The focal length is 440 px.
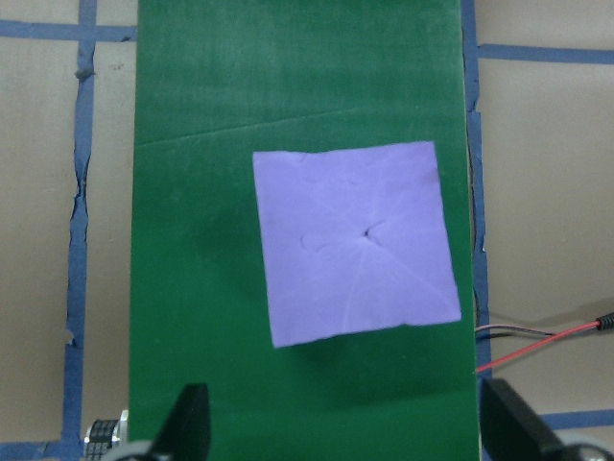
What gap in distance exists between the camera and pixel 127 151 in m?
0.260

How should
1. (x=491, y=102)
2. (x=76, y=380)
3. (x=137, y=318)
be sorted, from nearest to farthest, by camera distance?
(x=137, y=318) → (x=76, y=380) → (x=491, y=102)

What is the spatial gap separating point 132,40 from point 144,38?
0.291 feet

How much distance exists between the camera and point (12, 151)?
0.834 ft

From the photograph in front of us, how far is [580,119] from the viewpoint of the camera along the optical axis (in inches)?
11.20

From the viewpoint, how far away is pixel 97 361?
0.808 ft

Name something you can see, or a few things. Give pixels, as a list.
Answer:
- purple block (353, 241)

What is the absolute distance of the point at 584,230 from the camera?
0.277m

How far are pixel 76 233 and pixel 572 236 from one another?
0.976 ft

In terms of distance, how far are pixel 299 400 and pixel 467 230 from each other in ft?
0.338

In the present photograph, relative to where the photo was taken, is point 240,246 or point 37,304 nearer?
point 240,246

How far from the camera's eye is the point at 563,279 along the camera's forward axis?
273mm

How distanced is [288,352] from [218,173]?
3.22 inches

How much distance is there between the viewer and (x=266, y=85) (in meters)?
0.194

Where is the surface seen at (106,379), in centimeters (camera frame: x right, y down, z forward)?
(-11.4, 8.3, 24.6)

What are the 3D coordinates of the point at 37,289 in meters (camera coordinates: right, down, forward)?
(-0.153, 0.033, 0.248)

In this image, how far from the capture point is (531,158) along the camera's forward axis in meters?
0.279

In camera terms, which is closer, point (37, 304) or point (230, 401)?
point (230, 401)
